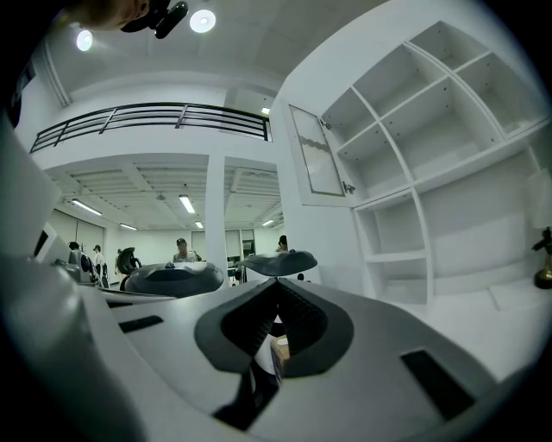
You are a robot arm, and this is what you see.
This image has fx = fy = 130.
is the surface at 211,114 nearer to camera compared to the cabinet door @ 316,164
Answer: No.
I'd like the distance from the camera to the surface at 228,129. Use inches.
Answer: 79.5 inches.
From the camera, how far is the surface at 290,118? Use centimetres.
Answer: 55.7 centimetres.
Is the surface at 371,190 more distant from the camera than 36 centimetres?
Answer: Yes.
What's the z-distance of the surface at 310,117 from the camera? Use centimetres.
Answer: 64.6 centimetres.
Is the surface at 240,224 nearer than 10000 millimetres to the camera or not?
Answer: Yes.
